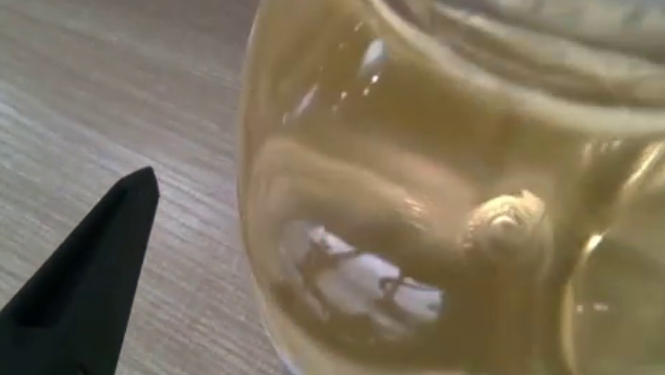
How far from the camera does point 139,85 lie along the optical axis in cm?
21.5

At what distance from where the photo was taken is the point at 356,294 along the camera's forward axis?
0.165 m

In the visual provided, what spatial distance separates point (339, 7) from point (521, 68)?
0.086 m

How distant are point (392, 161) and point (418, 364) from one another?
7.8 centimetres

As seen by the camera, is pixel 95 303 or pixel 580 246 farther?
pixel 580 246

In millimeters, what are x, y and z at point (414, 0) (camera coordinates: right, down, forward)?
(38, -88, 225)

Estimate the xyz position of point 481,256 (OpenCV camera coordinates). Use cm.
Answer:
(5.4, 2.5, 17.2)

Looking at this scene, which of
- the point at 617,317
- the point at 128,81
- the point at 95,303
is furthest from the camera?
the point at 128,81

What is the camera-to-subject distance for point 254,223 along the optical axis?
180 millimetres

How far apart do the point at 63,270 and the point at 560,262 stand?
16.3cm

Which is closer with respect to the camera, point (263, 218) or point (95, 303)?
point (95, 303)

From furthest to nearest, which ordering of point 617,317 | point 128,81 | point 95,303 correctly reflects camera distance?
point 128,81 > point 617,317 > point 95,303

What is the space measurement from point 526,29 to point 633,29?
4.6cm

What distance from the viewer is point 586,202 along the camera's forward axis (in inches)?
7.31

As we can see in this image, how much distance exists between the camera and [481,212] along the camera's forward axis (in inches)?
7.10

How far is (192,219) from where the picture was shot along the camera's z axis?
0.184 metres

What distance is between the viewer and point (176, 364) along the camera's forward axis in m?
0.159

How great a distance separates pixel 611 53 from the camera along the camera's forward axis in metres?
0.212

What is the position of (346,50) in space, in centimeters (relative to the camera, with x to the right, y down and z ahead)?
(0.6, -6.2, 21.3)

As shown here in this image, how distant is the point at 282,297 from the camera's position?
16.7cm

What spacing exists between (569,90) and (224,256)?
0.158 metres

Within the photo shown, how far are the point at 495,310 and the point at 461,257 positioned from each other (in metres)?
0.021

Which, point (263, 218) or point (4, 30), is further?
point (4, 30)
